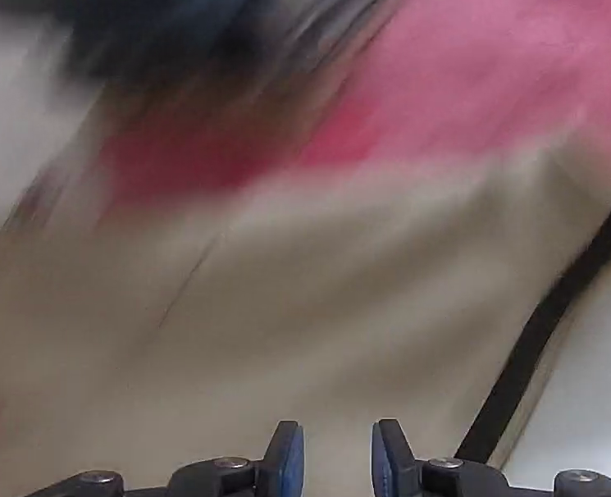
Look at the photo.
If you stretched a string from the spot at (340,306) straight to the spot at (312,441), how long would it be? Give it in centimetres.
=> The actual distance between the spot at (340,306) and the spot at (312,441) is close to 6.2 centimetres.
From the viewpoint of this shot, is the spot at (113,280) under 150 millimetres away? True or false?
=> false
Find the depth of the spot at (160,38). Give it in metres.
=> The distance from the camera to the spot at (160,38) is 0.343 metres.
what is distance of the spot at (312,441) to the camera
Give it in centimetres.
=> The camera sees the spot at (312,441) at a depth of 24.7 centimetres.
